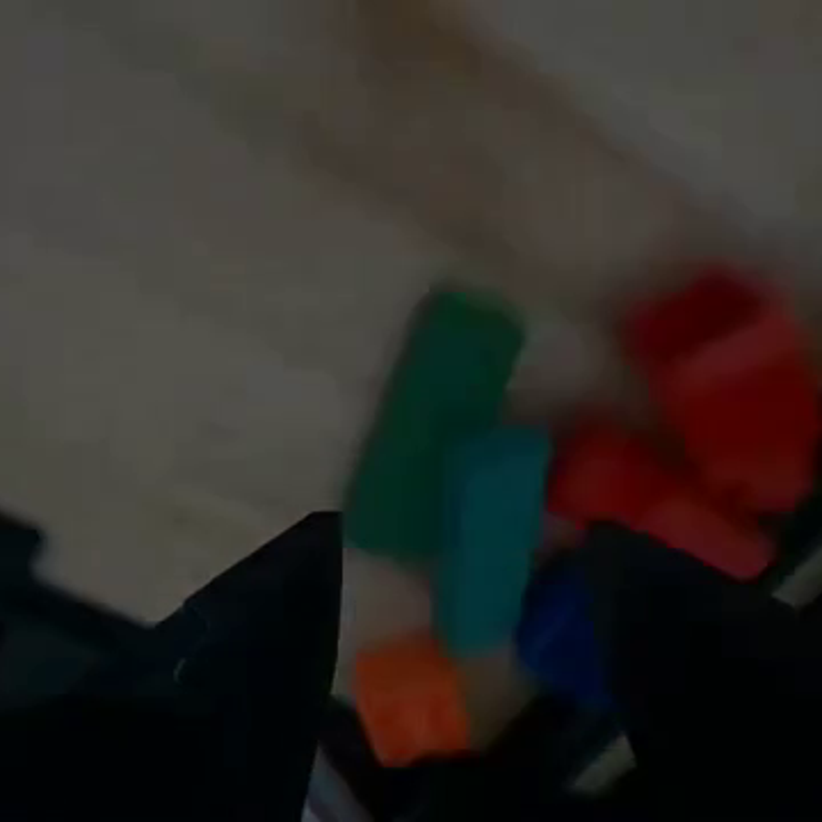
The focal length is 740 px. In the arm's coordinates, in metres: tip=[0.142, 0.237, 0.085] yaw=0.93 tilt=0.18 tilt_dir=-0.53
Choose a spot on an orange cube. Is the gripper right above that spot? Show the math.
Orange cube: pixel (409, 695)
Going straight down, the gripper lands at: (436, 317)
Gap right in the picture ≈ -0.006 m
Gap up in the picture ≈ -0.116 m
Picture right, in the arm's axes = (cos(yaw), sin(yaw)) = (cos(0.93), sin(0.93)) = (0.598, 0.802)
Picture up, in the arm's axes = (-sin(yaw), cos(yaw)) = (-0.802, 0.598)
Move = gap right * picture right + gap up * picture up = -0.006 * (0.598, 0.802) + (-0.116) * (-0.802, 0.598) = (0.089, -0.074) m
Target = tip + move = (0.142, 0.237) + (0.089, -0.074) = (0.231, 0.163) m
Length of the move = sqrt(0.089^2 + (-0.074)^2) = 0.116 m
Lined up (within 0.02 m)? 0.116 >= 0.02, so no
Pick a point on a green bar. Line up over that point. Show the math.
Green bar: pixel (437, 412)
Going straight down, the gripper lands at: (436, 317)
Gap right in the picture ≈ 0.000 m
Gap up in the picture ≈ -0.024 m
Picture right, in the arm's axes = (cos(yaw), sin(yaw)) = (cos(0.93), sin(0.93)) = (0.598, 0.802)
Picture up, in the arm's axes = (-sin(yaw), cos(yaw)) = (-0.802, 0.598)
Move = gap right * picture right + gap up * picture up = 0.000 * (0.598, 0.802) + (-0.024) * (-0.802, 0.598) = (0.019, -0.014) m
Target = tip + move = (0.142, 0.237) + (0.019, -0.014) = (0.161, 0.223) m
Length of the move = sqrt(0.019^2 + (-0.014)^2) = 0.024 m
Already lined up (within 0.02 m)? 0.024 >= 0.02, so no
